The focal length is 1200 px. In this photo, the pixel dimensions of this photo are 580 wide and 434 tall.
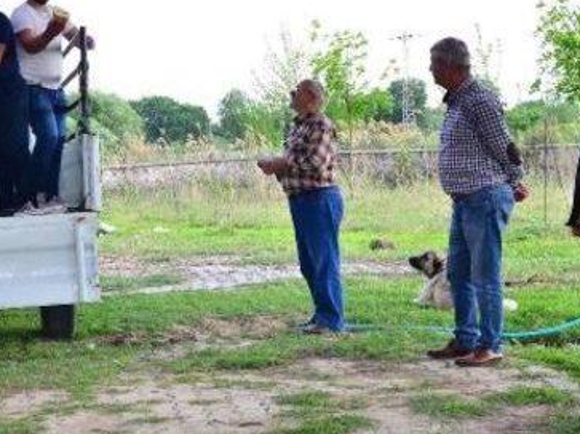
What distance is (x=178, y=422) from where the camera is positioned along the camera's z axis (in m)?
5.68

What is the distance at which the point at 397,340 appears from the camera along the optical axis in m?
7.97

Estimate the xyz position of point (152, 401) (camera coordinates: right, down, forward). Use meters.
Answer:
(-0.71, 0.96, 6.24)

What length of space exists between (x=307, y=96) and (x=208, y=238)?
1013 centimetres

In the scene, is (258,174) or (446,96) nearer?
(446,96)

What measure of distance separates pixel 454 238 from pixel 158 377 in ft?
6.30

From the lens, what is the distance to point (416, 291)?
10833mm

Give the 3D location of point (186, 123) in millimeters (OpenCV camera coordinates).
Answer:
(-4816, -4338, 55408)

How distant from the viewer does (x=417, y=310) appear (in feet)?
31.6

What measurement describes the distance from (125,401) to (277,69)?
20828mm

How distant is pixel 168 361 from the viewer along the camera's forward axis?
7.62 meters

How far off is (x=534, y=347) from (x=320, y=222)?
170 cm

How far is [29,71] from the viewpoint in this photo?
8285 millimetres

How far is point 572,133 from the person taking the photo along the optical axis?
22919 mm

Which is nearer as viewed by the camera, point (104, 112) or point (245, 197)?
point (245, 197)

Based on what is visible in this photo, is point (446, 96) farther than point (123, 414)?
Yes

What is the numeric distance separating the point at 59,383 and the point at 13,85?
7.11ft

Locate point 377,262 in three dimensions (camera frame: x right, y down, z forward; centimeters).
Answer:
(101, 52, 1394)

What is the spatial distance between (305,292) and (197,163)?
13.1 m

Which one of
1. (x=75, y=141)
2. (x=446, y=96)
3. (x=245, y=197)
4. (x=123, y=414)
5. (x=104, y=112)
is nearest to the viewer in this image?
(x=123, y=414)

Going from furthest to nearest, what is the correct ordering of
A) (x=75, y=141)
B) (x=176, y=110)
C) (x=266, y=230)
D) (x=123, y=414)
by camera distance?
(x=176, y=110) → (x=266, y=230) → (x=75, y=141) → (x=123, y=414)

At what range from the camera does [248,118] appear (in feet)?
96.6

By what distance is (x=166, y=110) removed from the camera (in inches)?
2228
